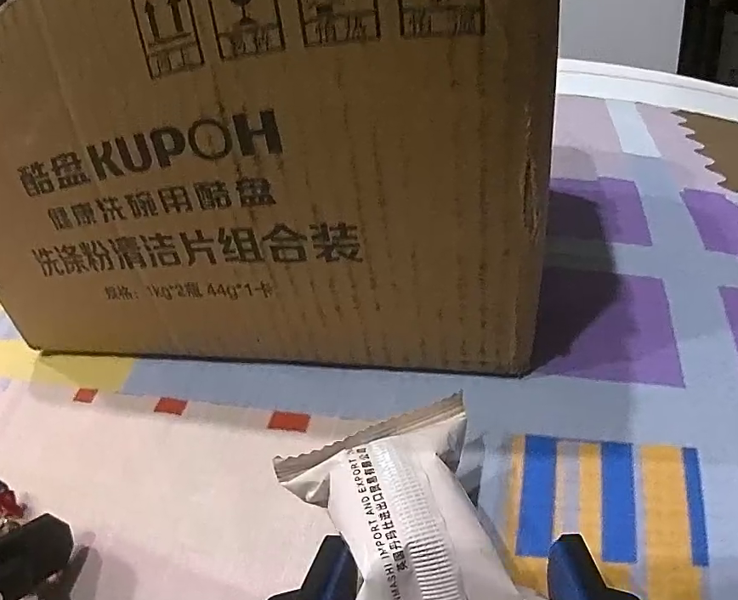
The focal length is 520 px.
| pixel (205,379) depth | 7.5 inches |
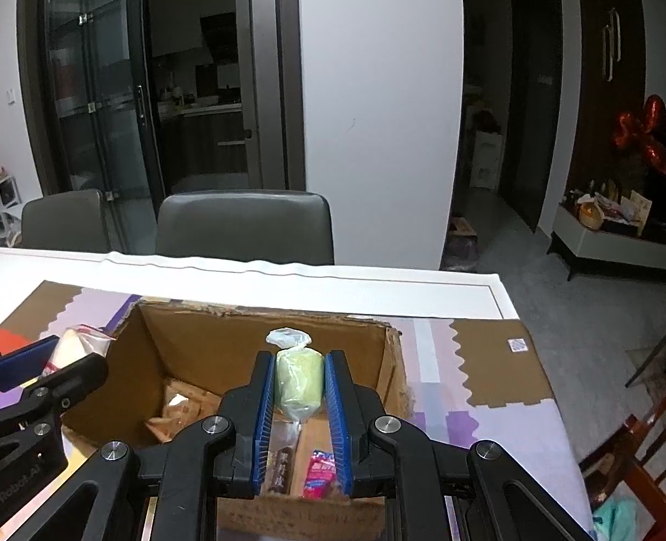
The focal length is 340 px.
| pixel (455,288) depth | 22.1 inches |
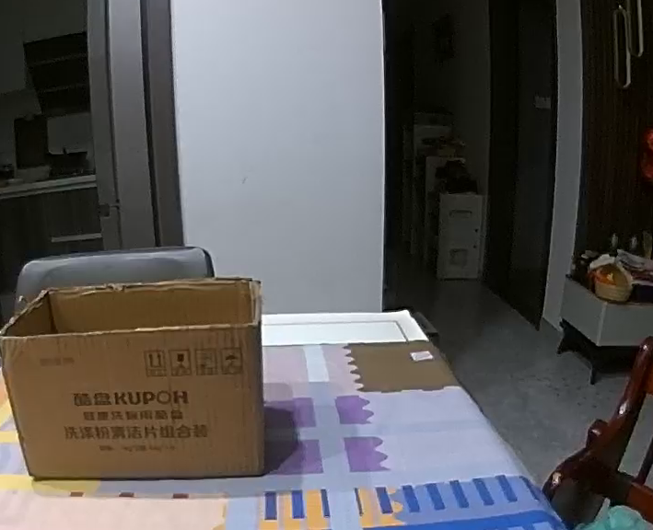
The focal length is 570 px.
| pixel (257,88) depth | 61.6 inches |
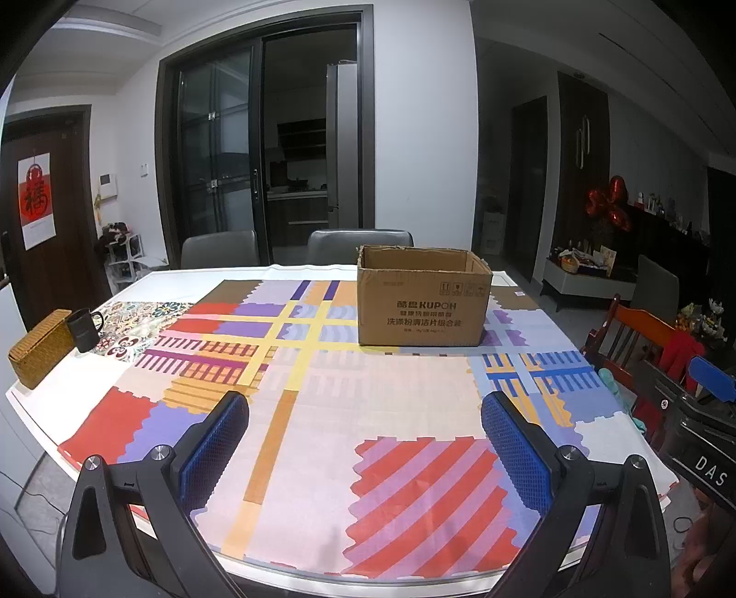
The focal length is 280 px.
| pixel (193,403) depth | 14.9 inches |
